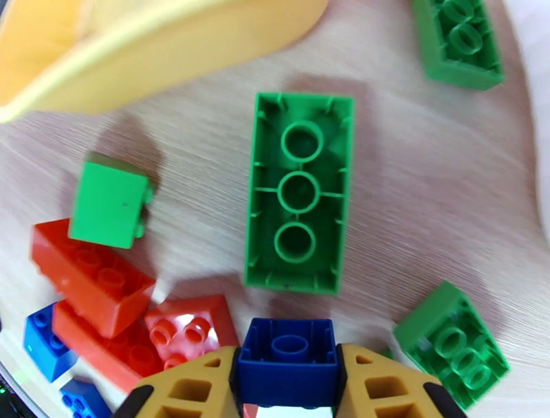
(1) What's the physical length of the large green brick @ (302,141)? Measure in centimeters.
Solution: Around 6.2 centimetres.
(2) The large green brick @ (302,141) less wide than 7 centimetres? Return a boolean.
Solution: True
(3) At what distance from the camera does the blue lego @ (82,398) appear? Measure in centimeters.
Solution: Around 12.1 centimetres.
